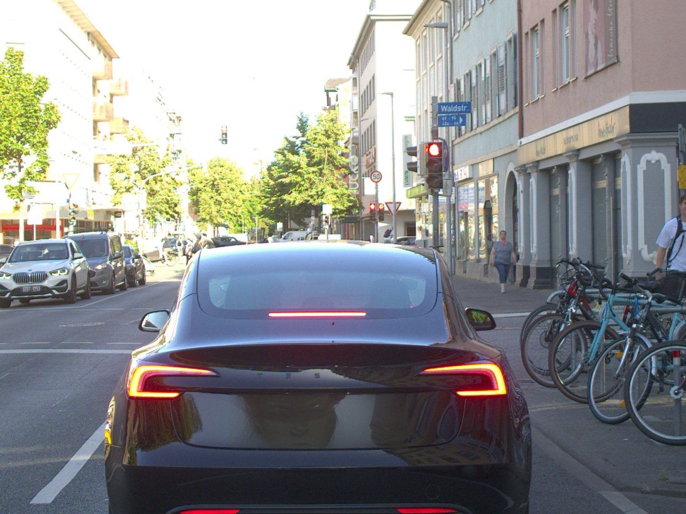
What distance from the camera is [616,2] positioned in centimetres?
2951

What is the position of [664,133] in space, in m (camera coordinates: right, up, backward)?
(5.91, 2.25, -27.11)

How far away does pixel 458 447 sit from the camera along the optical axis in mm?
5794

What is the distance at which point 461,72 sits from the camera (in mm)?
56571

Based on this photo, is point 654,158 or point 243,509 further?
point 654,158

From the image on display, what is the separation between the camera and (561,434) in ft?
35.7

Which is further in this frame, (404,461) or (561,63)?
(561,63)

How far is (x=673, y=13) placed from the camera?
27.2m

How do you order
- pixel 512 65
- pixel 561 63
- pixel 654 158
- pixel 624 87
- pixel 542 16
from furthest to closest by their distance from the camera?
pixel 512 65, pixel 542 16, pixel 561 63, pixel 624 87, pixel 654 158

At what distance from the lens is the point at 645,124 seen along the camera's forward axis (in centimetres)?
2727

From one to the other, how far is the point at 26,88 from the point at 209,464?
4040 centimetres

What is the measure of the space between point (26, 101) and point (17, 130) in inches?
44.2

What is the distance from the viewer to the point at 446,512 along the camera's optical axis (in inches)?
225

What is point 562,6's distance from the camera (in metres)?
35.7

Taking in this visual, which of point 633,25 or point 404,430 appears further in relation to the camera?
point 633,25

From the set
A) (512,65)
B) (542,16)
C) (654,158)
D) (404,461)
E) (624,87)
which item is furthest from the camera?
(512,65)

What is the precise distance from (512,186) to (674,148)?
16.8m

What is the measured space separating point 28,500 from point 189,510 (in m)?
3.02

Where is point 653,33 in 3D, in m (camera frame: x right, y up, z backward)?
(5.74, 4.12, -27.28)

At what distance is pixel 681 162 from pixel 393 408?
2236cm

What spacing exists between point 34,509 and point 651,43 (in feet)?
69.9

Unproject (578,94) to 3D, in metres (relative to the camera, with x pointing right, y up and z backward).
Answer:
(5.39, 3.70, -33.75)

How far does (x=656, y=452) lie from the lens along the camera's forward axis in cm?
1003
